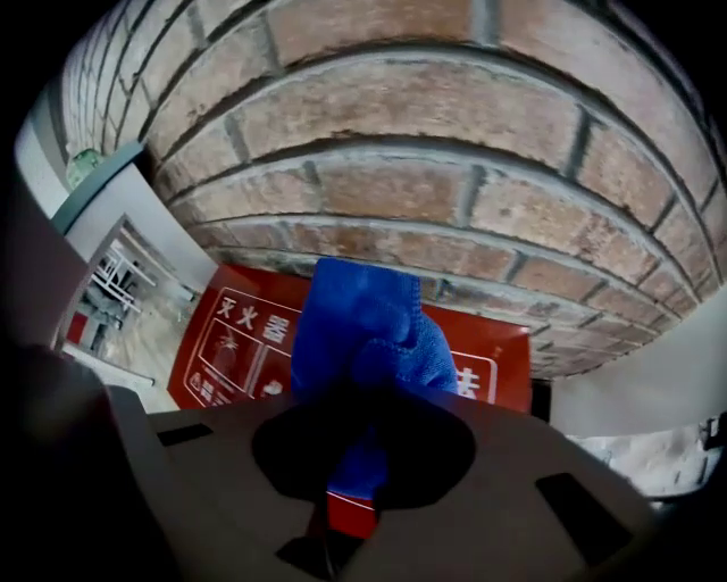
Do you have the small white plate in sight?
no
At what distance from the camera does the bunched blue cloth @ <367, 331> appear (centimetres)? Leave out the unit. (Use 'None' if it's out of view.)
10.7
